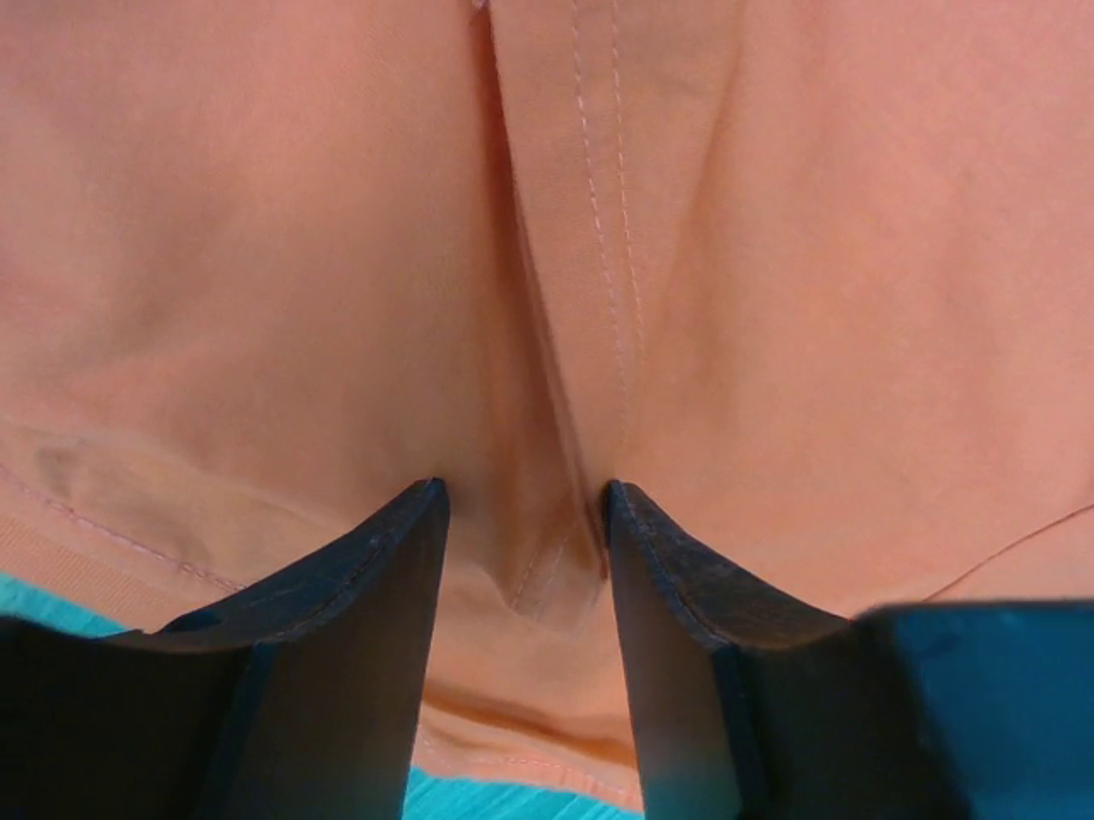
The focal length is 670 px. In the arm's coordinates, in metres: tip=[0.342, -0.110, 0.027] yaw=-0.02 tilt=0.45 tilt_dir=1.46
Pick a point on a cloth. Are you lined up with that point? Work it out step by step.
Cloth: pixel (742, 257)
Where the gripper would land: (525, 482)
Error right in the picture ~ 0.045 m
Error up in the picture ~ 0.050 m
Picture right, in the arm's axes = (cos(yaw), sin(yaw)) = (cos(-0.02), sin(-0.02)) = (1.000, -0.020)
Picture up, in the arm's axes = (-sin(yaw), cos(yaw)) = (0.020, 1.000)
Move = error right * picture right + error up * picture up = 0.045 * (1.000, -0.020) + 0.050 * (0.020, 1.000) = (0.046, 0.049) m
New position = tip + move = (0.342, -0.110) + (0.046, 0.049) = (0.388, -0.061) m
Distance to move = sqrt(0.046**2 + 0.049**2) = 0.067 m
Lined up (within 0.02 m)? 0.067 >= 0.02, so no
